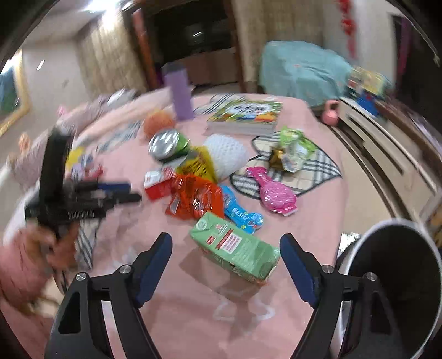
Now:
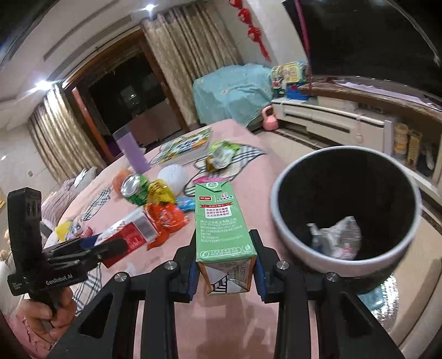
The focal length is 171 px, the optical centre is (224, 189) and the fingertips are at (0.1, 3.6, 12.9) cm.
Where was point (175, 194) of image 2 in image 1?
[220, 177]
